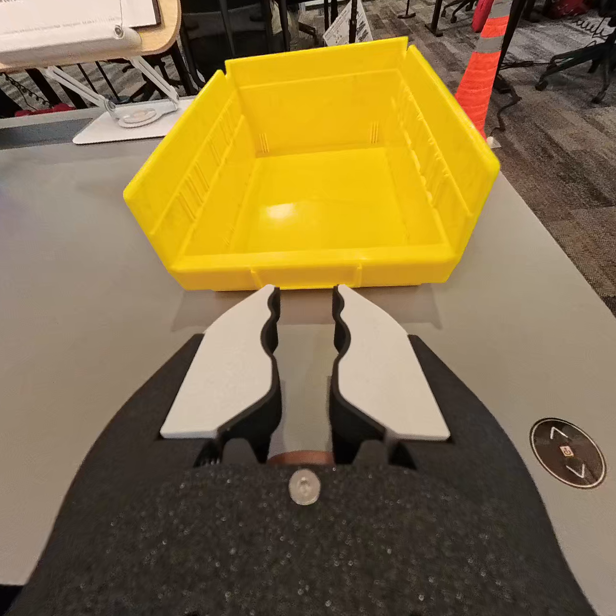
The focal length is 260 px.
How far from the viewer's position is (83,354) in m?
0.21

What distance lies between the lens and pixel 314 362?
0.629 feet

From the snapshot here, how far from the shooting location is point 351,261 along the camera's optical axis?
6.91 inches

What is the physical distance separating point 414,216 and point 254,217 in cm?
17.1

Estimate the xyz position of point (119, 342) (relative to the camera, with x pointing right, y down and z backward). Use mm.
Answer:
(-159, 29, -219)

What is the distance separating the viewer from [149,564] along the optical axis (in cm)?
4.0

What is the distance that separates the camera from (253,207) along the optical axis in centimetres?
30.9

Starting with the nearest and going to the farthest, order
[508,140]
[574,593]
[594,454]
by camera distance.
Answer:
[574,593]
[594,454]
[508,140]

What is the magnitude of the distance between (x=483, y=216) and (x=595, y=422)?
193mm

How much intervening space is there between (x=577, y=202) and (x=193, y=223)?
5.792 feet

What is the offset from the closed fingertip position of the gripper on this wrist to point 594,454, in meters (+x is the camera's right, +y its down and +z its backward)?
(0.160, 0.091, 0.000)

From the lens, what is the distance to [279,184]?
1.088 ft

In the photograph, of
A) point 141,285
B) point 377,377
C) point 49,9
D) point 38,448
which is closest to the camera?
point 377,377

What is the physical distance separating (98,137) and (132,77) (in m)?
4.11

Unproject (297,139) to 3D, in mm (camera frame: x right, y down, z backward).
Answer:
(-14, -236, -362)

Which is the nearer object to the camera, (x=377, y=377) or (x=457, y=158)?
(x=377, y=377)

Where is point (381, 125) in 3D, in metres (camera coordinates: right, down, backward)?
(0.097, -0.243, -0.343)

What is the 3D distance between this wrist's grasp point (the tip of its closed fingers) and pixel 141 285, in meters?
0.20

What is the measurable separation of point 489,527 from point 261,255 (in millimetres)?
174

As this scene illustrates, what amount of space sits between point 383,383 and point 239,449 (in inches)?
1.66

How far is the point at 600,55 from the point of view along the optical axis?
1.76 metres

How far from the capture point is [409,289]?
22.0 cm

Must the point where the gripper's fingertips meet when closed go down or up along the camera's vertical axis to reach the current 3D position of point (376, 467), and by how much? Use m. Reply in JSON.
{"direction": "down", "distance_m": 0.042}

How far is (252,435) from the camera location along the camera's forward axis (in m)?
0.07

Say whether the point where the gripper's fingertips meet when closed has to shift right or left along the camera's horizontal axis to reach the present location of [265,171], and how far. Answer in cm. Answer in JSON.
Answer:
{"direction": "left", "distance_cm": 5.7}

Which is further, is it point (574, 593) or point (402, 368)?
point (402, 368)

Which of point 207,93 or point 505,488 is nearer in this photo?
point 505,488
